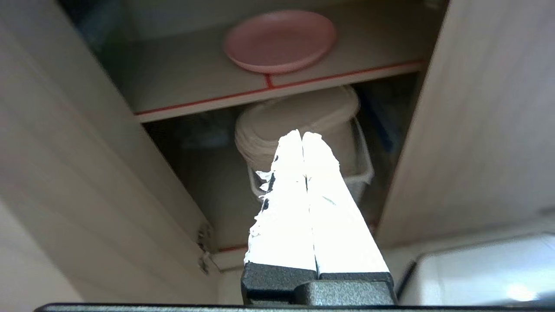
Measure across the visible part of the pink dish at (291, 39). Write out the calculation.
Physical span ~ 19.4 cm
Opposite edges: (226, 54), (335, 29)
Span in pixels = sqrt((335 - 226)**2 + (54 - 29)**2) = 112 px
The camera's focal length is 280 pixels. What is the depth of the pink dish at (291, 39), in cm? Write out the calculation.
Distance = focal length * physical span / span in pixels = 280 * 19.4 / 112 = 48.5 cm
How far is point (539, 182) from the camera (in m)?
0.563
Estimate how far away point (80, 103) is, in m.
0.316
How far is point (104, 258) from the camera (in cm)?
31.6
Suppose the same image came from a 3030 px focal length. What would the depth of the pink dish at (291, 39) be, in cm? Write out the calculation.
Distance = focal length * physical span / span in pixels = 3030 * 19.4 / 112 = 524.8 cm
